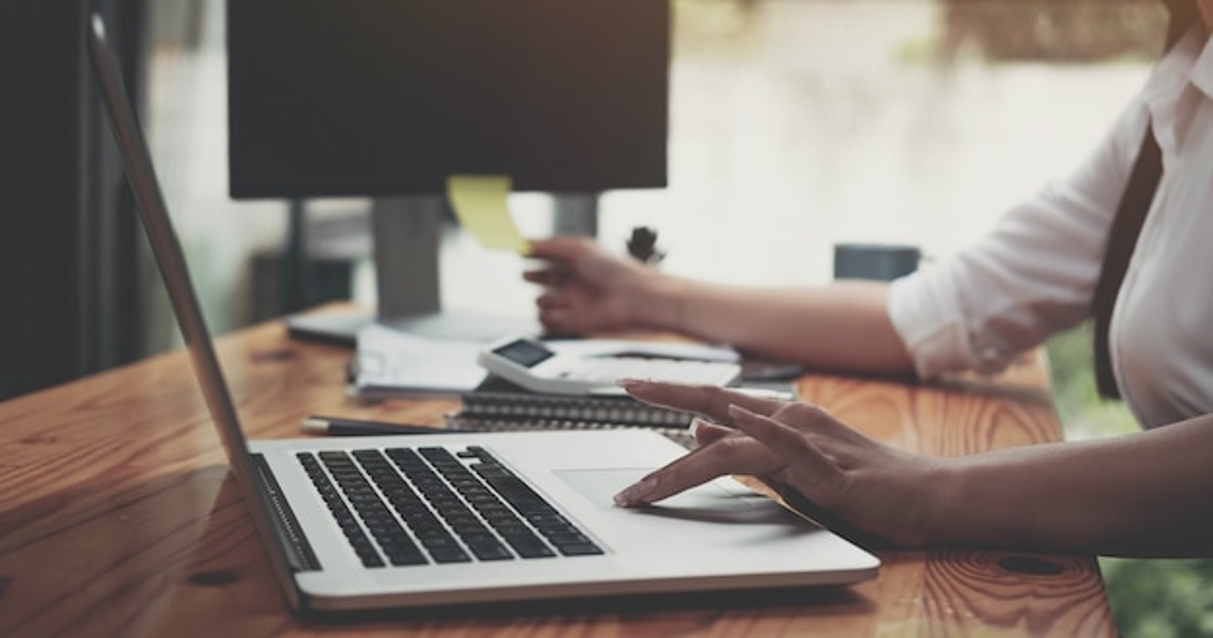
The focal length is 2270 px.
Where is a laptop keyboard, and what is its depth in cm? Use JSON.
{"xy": [438, 509], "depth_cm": 113.2}
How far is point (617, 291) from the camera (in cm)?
180.6
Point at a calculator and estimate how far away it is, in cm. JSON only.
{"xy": [593, 369], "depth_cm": 148.0}
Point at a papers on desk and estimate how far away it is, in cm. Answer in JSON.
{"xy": [462, 367], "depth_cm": 160.4}
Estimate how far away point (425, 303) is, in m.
1.846
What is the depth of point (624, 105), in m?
1.861
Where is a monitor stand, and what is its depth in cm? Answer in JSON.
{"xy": [423, 276], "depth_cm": 184.6}
